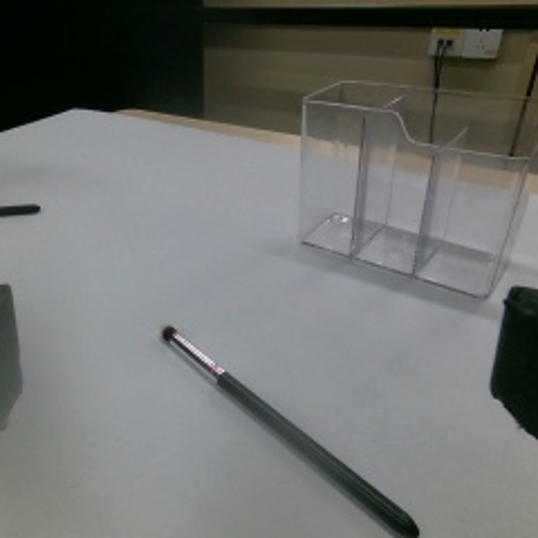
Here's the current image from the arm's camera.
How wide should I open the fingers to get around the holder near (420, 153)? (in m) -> It measures about 0.127m.
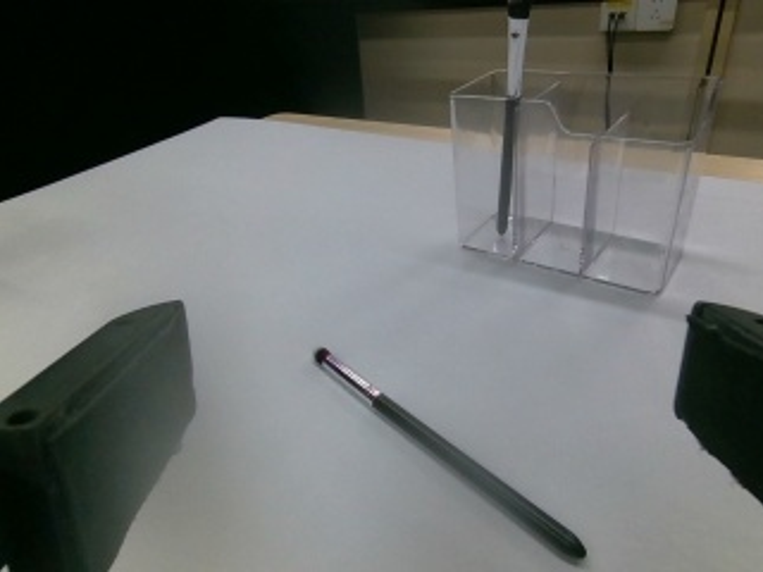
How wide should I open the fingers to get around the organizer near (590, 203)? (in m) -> It measures about 0.127m.
